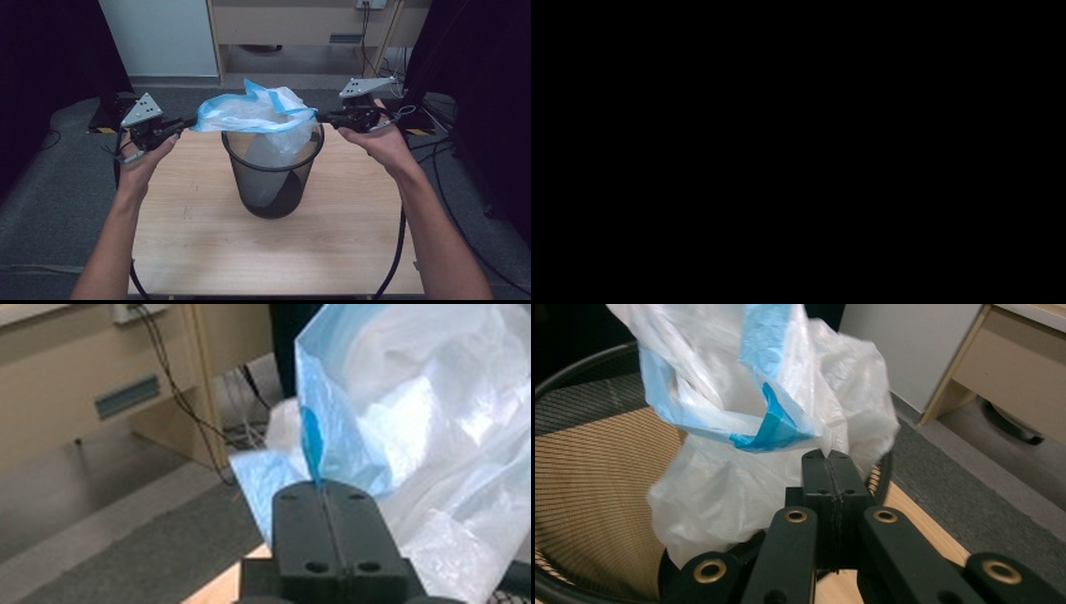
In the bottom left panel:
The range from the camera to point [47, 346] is 1.421 m.
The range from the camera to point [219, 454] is 1.906 m.
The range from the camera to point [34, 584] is 1.505 m.
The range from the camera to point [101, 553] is 1.595 m.
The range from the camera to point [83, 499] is 1.875 m.
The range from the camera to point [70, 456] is 2.165 m.
